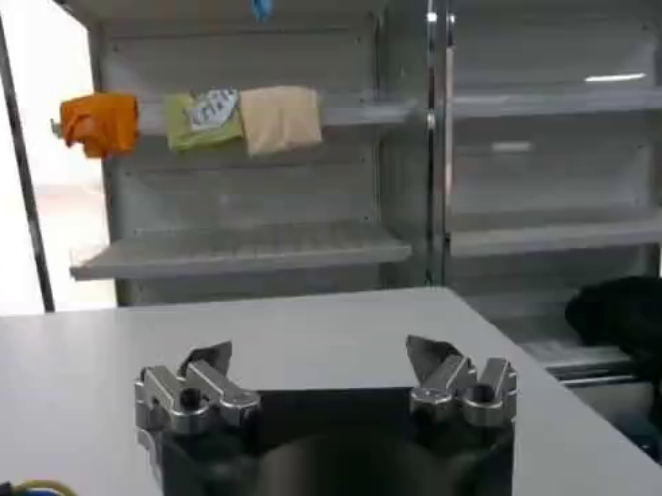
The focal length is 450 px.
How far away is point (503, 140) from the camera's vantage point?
1554 mm

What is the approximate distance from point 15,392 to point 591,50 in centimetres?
184.1

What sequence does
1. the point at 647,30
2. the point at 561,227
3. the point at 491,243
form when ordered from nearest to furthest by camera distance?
the point at 491,243
the point at 561,227
the point at 647,30

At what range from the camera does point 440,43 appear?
101.1cm

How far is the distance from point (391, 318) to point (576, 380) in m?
0.916

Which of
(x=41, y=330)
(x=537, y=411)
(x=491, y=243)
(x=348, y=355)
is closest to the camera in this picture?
(x=537, y=411)

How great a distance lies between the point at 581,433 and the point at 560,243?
41.48 inches

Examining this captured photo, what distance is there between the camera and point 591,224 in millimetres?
1409

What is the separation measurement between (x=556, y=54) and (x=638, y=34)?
0.945 feet

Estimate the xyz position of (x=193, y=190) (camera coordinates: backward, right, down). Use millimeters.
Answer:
(-1490, -465, -192)

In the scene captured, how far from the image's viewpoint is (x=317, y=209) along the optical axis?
154.5 centimetres

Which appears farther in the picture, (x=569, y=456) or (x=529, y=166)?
(x=529, y=166)

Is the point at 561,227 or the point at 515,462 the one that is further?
the point at 561,227

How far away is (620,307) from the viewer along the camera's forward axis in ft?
4.296

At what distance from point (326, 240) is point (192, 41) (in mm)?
787

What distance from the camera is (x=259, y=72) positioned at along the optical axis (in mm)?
1467

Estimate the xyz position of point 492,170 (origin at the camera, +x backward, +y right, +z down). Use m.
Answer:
(-1.572, 0.557, -0.267)

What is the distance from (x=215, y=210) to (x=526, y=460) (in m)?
1.347

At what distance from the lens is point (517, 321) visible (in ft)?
5.154

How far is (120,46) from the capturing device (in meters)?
1.410

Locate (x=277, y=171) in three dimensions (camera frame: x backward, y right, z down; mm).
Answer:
(-1504, -183, -255)

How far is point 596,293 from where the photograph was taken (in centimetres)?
141.6

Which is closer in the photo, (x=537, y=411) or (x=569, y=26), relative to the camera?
(x=537, y=411)
